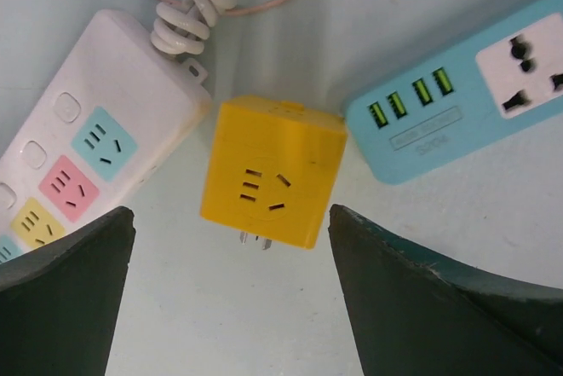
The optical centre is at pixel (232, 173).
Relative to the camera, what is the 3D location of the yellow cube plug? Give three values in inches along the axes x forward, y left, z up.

(6.4, -0.8, 0.6)

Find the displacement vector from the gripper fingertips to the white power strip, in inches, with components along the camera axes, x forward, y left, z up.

(2.3, 2.4, 2.2)

